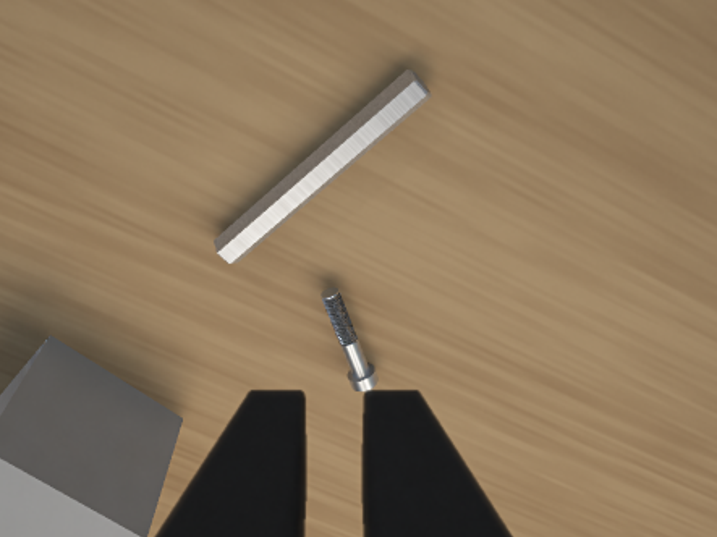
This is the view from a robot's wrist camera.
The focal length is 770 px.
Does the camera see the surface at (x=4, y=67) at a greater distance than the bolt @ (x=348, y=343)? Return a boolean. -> False
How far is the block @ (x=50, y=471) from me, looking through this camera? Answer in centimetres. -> Roughly 20.9 cm.
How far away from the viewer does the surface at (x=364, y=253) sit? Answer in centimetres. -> Roughly 22.9 cm.
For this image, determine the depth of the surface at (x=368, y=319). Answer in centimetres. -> Roughly 24.0 cm.
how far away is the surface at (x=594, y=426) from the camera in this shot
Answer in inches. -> Roughly 10.3 in.
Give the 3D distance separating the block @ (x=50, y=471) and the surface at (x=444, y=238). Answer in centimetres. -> Roughly 12.7 cm.
